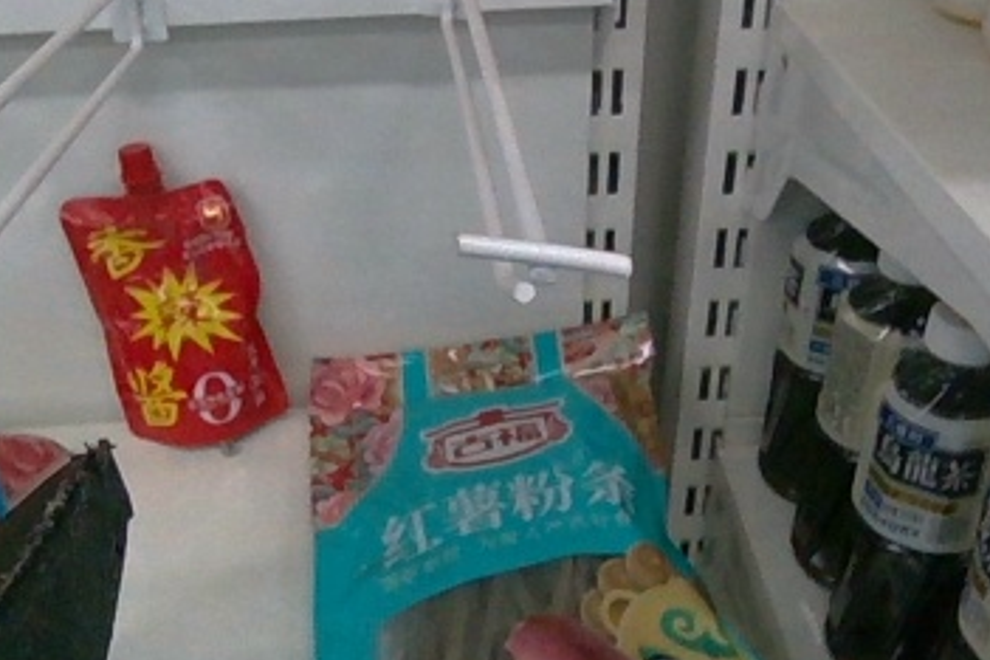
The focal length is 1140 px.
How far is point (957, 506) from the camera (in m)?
0.492
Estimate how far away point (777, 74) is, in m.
0.580
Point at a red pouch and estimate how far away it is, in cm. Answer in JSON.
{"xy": [179, 311], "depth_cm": 61.8}
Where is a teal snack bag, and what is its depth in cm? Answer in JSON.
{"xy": [542, 644], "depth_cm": 46.5}
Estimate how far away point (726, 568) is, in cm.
69.7
